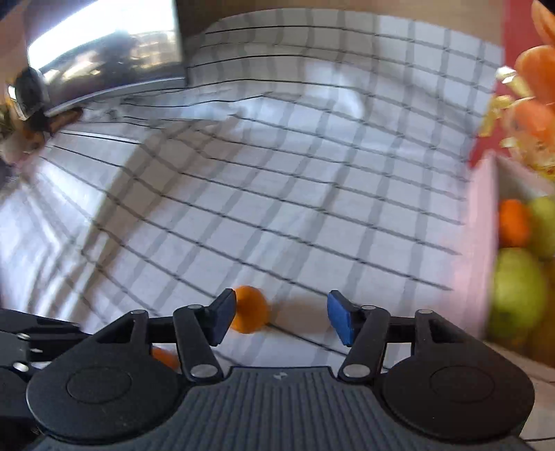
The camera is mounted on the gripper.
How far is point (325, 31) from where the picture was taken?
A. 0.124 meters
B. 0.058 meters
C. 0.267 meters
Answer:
C
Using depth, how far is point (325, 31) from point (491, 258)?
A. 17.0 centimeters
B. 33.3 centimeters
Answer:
B
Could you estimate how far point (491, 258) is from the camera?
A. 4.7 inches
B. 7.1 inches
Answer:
A
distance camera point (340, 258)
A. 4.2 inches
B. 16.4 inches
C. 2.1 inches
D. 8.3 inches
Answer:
D
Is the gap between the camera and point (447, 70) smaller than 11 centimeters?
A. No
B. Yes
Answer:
A
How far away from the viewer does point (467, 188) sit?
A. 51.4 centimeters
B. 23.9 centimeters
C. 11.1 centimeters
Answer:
B
